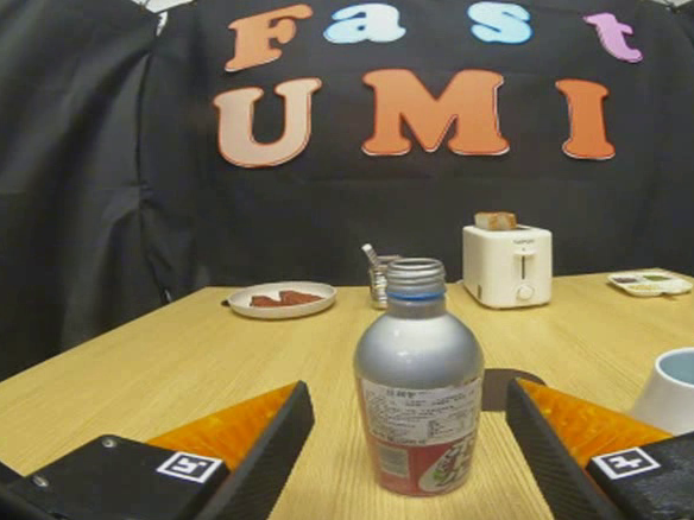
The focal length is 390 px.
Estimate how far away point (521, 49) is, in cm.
72.6
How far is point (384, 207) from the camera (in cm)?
79.5
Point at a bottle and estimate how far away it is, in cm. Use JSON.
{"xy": [418, 382], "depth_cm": 16.2}
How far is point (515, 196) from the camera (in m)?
0.783
